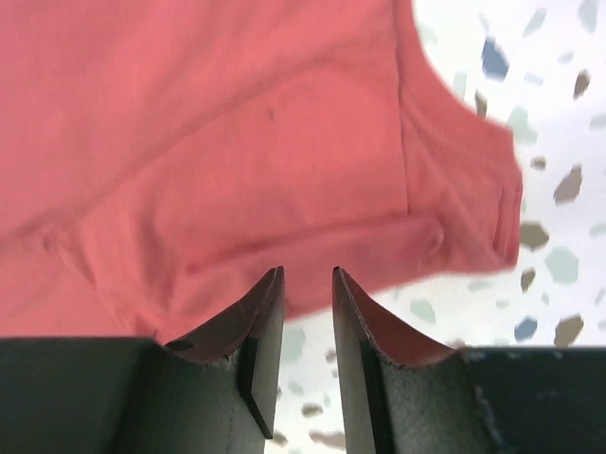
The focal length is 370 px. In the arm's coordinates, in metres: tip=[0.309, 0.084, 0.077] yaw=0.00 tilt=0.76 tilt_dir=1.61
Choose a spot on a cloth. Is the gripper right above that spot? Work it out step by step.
Cloth: at (196, 146)
Where the gripper would land: (312, 250)
Offset right in the picture ≈ -0.065 m
Offset up in the picture ≈ 0.059 m
Picture right, in the arm's axes = (cos(yaw), sin(yaw)) = (cos(0.00), sin(0.00)) = (1.000, 0.000)
Picture up, in the arm's axes = (-sin(yaw), cos(yaw)) = (0.000, 1.000)
Move = offset right × picture right + offset up × picture up = -0.065 × (1.000, 0.000) + 0.059 × (0.000, 1.000) = (-0.065, 0.059) m
New position = tip + move = (0.309, 0.084) + (-0.065, 0.059) = (0.244, 0.143) m
Length of the move = √((-0.065)² + 0.059²) = 0.088 m
Lined up (within 0.02 m)? 0.088 ≥ 0.02, so no
